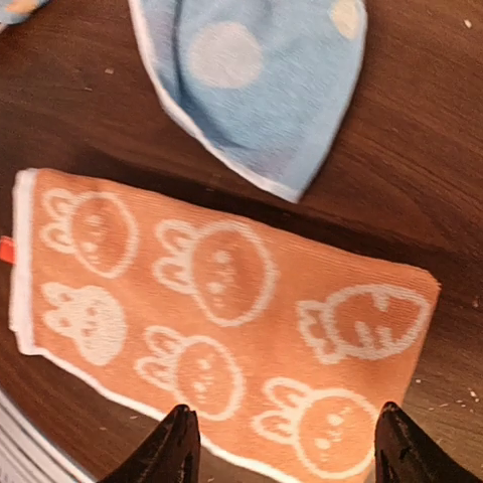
the orange towel at (166, 301) fingertip range - 10.4 cm
the light blue towel at (256, 75) distance from fingertips - 17.6 cm
